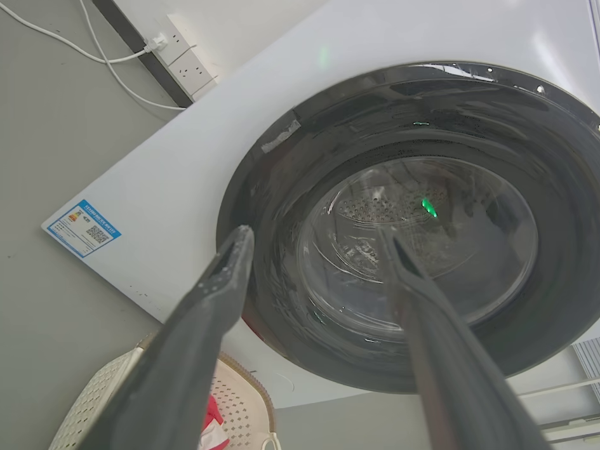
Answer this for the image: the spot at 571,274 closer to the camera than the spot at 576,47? No.
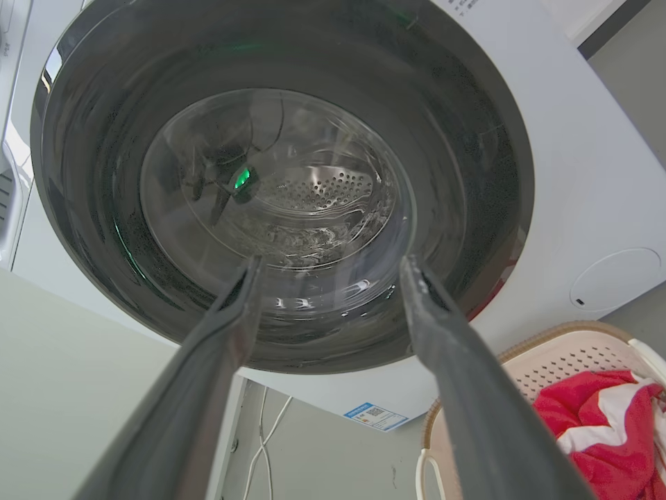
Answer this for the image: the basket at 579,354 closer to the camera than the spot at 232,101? No.
